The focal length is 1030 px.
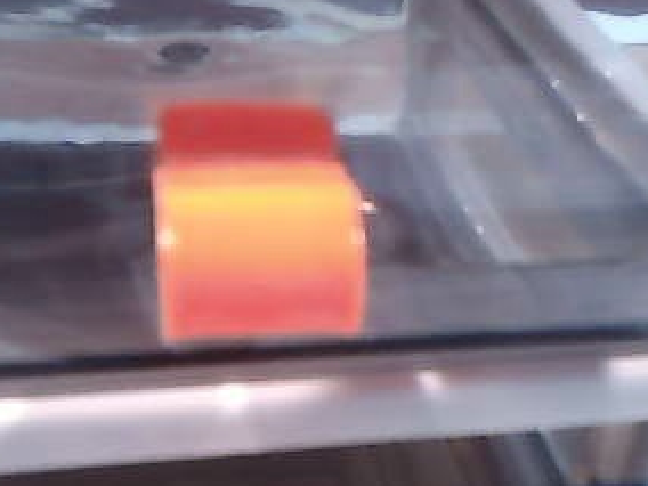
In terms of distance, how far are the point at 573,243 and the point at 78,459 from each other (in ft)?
0.171

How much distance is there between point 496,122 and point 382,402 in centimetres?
2.9

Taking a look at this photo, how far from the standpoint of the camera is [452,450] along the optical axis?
122 millimetres

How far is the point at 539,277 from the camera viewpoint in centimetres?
10.2

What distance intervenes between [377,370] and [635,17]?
0.040 metres

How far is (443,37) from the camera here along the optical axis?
3.61 inches

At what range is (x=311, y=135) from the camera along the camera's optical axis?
8.9 cm

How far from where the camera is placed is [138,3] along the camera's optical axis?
8.7cm

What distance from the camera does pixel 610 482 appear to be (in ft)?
0.400

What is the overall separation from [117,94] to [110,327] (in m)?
0.022

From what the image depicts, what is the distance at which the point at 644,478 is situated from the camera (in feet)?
0.402

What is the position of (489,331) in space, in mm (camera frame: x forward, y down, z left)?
(104, 9, -17)

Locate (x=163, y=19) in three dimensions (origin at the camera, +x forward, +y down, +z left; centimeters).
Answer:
(8.8, -1.8, 1.3)

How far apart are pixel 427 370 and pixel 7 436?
0.040 m

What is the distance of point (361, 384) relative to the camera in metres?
0.100

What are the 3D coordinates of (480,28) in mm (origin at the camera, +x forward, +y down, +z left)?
(92, -18, -14)

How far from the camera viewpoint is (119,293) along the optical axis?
0.316ft
